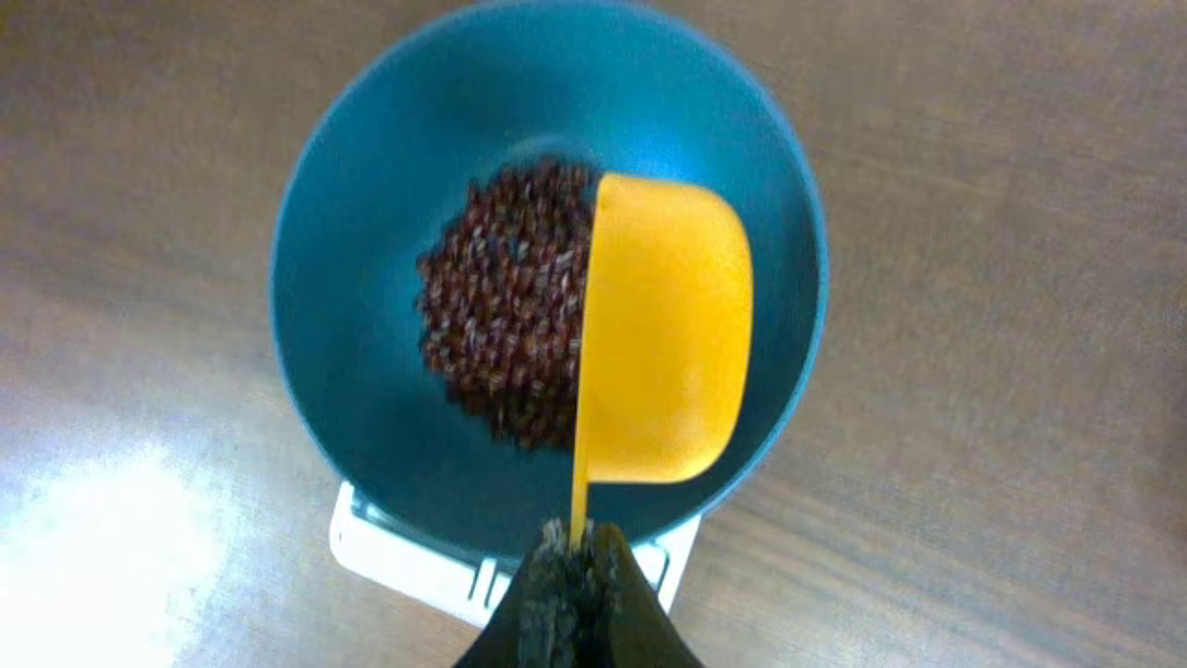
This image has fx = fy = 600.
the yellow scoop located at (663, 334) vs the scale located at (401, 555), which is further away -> the scale
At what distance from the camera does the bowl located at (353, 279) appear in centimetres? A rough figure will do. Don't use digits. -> twenty-two centimetres
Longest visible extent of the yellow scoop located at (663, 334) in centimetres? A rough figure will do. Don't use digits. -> five centimetres
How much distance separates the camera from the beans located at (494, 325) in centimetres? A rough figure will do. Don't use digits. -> twenty-four centimetres
